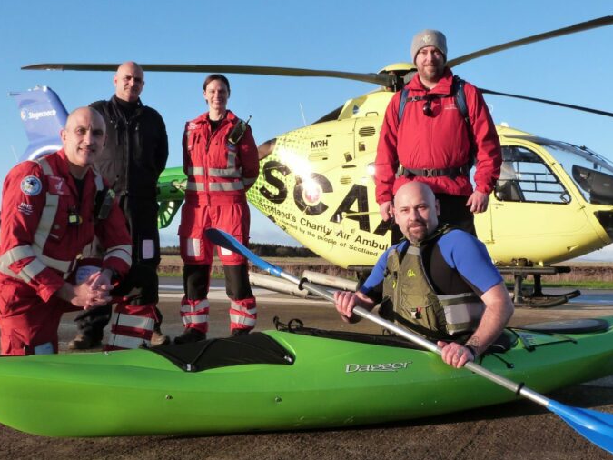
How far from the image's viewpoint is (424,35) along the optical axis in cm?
434

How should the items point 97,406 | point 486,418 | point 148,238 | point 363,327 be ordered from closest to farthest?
point 97,406
point 486,418
point 148,238
point 363,327

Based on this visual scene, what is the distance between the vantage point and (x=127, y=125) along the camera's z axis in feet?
16.9

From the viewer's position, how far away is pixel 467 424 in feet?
10.6

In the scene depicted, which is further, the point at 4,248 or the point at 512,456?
the point at 4,248

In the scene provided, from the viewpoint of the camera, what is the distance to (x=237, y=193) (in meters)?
5.38

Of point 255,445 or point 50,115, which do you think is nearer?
point 255,445

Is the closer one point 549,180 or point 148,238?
point 148,238

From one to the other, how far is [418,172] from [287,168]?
576cm

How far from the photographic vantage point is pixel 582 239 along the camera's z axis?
899cm

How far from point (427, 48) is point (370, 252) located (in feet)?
18.6

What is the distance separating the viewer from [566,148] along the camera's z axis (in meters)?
9.22

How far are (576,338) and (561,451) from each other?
1.15 metres

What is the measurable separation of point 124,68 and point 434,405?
366 cm

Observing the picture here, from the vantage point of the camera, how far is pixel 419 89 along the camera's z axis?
4487 mm

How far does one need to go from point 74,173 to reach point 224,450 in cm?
192

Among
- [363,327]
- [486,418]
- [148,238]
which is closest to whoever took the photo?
[486,418]

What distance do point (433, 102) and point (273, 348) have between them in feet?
7.43

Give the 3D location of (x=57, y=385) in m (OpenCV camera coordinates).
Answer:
(-0.97, 0.61, 2.49)

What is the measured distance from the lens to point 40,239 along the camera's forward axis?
3.50 meters

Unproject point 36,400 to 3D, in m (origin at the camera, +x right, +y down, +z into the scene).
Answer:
(-1.05, 0.66, 2.49)

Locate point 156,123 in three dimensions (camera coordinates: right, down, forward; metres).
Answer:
(-1.25, -0.89, 5.32)

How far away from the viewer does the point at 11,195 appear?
3426 millimetres
